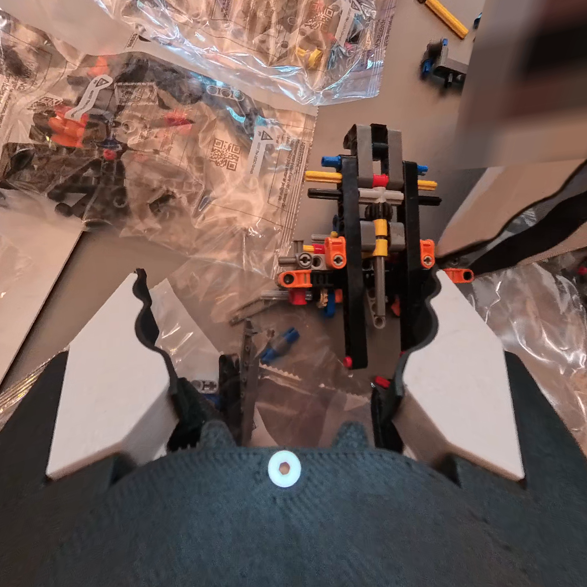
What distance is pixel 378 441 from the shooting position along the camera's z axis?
14.7 cm

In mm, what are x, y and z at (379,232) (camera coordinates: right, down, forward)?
(41, -30, 127)

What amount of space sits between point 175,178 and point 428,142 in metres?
0.167

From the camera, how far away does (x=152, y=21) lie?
5.97 inches

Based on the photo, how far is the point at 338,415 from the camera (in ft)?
0.487

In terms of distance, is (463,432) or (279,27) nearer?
(463,432)

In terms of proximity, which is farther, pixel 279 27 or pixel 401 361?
pixel 279 27

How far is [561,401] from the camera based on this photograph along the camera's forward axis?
0.162 meters

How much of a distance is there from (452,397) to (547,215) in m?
0.113

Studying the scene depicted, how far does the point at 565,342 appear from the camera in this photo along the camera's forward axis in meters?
0.167

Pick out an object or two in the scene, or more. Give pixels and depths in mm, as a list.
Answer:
- bare beige tabletop (400,102): 180 mm

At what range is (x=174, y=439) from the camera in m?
0.113

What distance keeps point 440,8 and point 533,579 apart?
29.5 cm

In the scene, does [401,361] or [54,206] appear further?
[54,206]

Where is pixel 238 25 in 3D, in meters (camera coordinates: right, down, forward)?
(-0.036, -0.171, 0.162)

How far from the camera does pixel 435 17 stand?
0.627 feet

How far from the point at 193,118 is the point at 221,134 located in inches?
0.73

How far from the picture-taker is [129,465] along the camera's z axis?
0.193 ft
